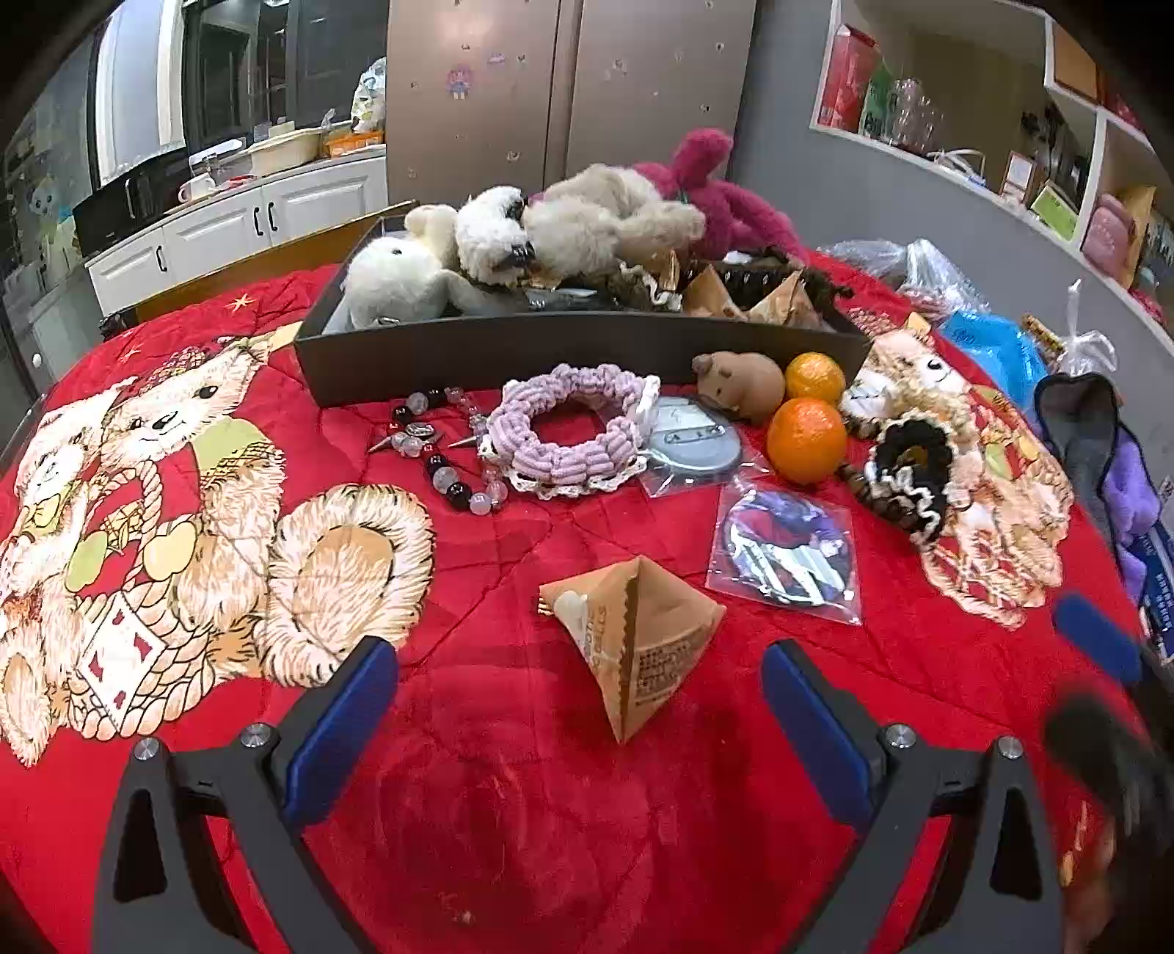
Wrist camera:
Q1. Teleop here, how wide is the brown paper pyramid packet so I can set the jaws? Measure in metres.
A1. roughly 0.034 m

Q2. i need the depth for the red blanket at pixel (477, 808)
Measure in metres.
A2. 0.097 m from the camera.

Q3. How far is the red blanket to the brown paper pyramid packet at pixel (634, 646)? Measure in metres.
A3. I get 0.061 m.

